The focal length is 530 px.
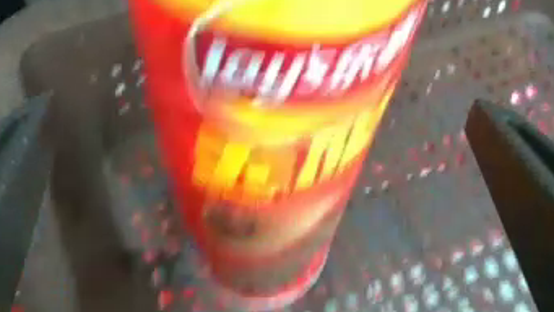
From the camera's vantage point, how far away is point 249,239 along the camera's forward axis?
0.569 ft

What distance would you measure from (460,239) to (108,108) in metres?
0.19

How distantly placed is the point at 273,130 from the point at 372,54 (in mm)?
28

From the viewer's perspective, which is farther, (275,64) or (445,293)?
(445,293)

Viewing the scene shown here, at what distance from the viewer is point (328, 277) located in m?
0.26

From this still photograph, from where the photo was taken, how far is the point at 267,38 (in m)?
0.09

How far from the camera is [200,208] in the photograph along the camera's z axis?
0.17m

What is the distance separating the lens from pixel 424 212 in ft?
0.92

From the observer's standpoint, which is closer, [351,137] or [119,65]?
[351,137]

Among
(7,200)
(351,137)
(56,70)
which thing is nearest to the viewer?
(7,200)

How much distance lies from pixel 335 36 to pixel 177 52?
32 millimetres

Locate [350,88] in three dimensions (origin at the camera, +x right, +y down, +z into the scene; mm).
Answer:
(15, -14, 111)

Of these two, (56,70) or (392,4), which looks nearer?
(392,4)

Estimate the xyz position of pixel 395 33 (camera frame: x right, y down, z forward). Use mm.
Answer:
(23, -24, 102)

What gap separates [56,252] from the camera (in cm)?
18.2

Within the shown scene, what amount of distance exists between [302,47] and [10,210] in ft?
0.19

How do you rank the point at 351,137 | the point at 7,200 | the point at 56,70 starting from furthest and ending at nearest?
the point at 56,70, the point at 351,137, the point at 7,200

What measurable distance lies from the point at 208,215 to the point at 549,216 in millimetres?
99

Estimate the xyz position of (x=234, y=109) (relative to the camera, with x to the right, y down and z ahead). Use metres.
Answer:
(-0.009, -0.010, 0.113)

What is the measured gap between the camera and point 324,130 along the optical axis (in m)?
0.12

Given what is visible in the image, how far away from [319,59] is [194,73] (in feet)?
0.09

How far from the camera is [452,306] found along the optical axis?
0.26 metres

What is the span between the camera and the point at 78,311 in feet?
0.59
